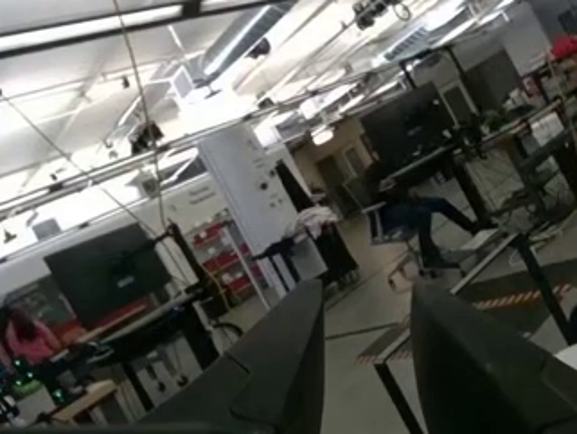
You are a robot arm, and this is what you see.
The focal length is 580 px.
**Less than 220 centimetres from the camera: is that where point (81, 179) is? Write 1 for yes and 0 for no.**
0

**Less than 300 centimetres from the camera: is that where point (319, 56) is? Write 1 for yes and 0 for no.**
0

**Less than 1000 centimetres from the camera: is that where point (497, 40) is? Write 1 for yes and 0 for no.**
1

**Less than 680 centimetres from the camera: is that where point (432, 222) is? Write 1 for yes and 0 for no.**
1

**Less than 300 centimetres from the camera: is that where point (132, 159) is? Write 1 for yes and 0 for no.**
0

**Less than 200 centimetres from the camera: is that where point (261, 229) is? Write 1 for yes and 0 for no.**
0

